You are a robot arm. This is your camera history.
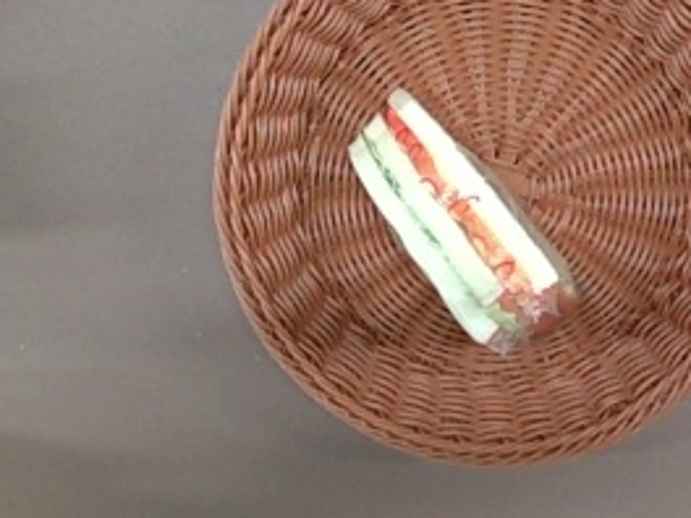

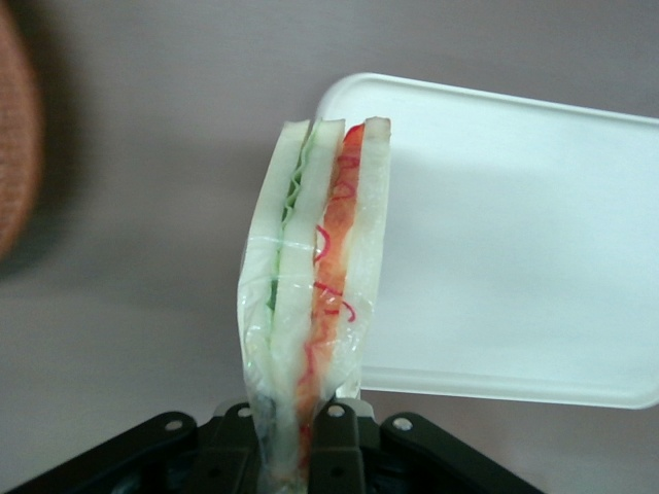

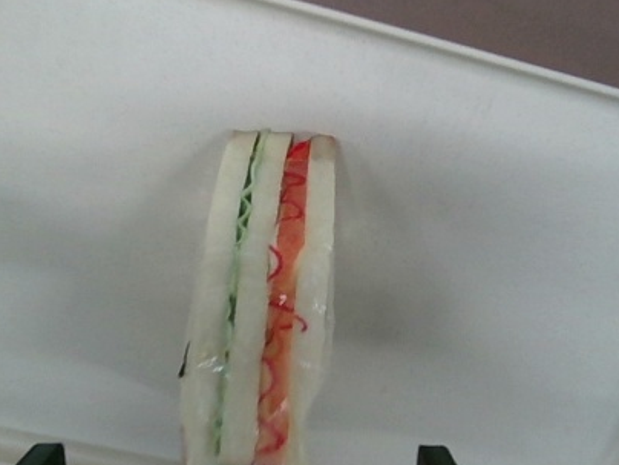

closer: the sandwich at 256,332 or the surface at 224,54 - the sandwich at 256,332
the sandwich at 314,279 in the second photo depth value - 5.3 inches
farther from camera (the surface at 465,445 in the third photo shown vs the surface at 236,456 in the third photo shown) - the surface at 465,445 in the third photo shown
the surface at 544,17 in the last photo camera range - 9.9 inches
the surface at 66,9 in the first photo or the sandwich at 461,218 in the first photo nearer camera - the sandwich at 461,218 in the first photo
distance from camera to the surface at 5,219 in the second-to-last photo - 9.6 inches
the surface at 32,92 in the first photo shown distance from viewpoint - 23.6 inches
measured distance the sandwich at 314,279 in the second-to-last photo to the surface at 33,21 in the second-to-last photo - 10.5 inches
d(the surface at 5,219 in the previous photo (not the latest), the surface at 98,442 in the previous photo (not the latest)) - 10.4 inches
